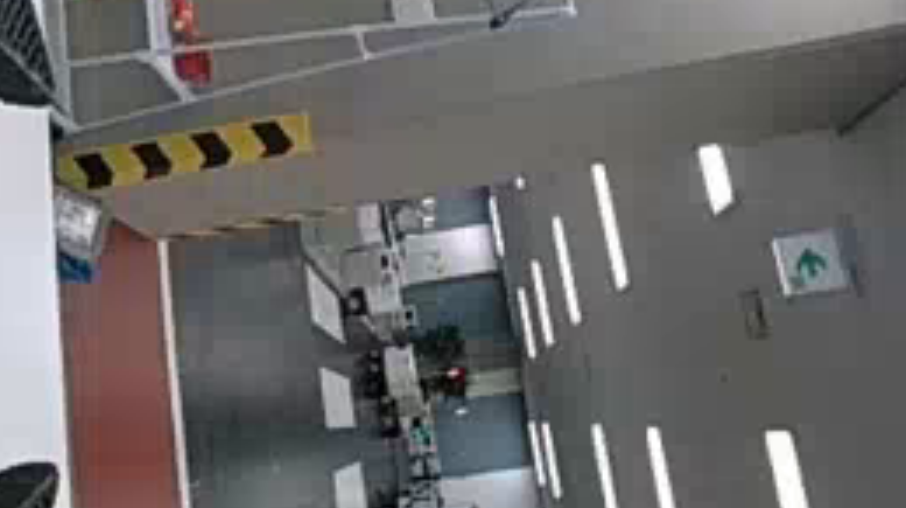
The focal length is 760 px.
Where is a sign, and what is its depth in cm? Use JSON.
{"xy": [809, 254], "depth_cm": 287.7}
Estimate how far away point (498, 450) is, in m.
11.632
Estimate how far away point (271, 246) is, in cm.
562.6
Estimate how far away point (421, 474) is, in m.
11.779
